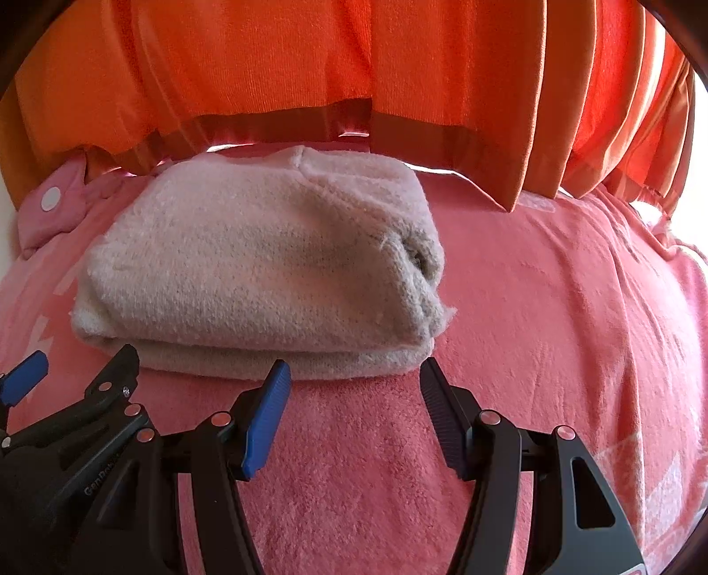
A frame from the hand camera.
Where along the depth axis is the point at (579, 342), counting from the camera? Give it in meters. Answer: 0.168 m.
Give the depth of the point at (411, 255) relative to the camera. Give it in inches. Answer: 4.3 in.
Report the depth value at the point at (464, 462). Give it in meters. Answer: 0.061 m.
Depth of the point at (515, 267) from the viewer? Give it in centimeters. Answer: 22.0 cm.
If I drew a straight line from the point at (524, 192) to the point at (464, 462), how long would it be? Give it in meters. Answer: 0.385 m.
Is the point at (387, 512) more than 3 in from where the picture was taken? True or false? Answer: True.
